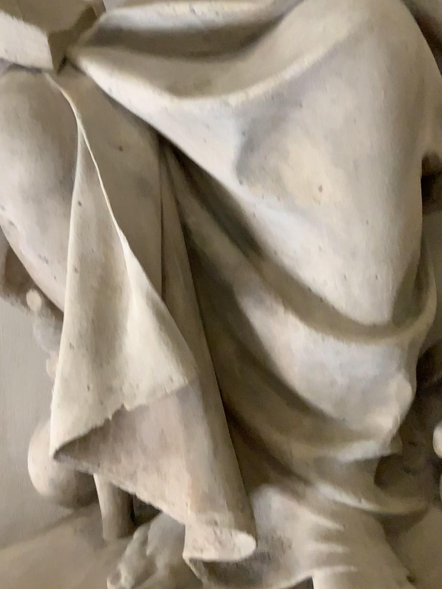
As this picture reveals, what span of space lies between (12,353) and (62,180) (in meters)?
1.25

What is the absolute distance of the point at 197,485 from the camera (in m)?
1.10

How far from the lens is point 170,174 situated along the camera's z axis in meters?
1.19

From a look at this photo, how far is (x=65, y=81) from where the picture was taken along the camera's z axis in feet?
3.93

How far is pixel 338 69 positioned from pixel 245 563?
3.11 ft

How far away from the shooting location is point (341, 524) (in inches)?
47.9

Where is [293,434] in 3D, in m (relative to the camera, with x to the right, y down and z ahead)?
(0.14, 0.27, 1.25)

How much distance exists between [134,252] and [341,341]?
0.39 metres

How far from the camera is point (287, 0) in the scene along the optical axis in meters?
1.14

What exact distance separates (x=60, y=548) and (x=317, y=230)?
0.96m

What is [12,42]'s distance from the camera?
121 centimetres

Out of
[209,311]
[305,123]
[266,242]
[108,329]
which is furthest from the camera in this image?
[209,311]

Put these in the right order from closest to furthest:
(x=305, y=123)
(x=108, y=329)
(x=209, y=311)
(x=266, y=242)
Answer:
(x=305, y=123) → (x=108, y=329) → (x=266, y=242) → (x=209, y=311)

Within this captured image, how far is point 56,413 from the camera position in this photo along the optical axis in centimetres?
107

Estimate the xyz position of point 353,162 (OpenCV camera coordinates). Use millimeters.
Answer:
(212, -212, 1021)

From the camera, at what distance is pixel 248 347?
4.04ft

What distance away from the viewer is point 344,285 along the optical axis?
1117mm

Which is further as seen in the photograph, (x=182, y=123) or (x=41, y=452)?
(x=41, y=452)

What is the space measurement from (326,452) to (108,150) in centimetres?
69

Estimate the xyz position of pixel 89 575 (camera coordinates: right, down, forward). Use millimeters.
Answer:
(-276, 591, 1368)

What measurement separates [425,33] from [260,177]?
0.46m

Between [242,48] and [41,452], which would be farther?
[41,452]

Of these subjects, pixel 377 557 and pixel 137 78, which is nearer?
pixel 137 78
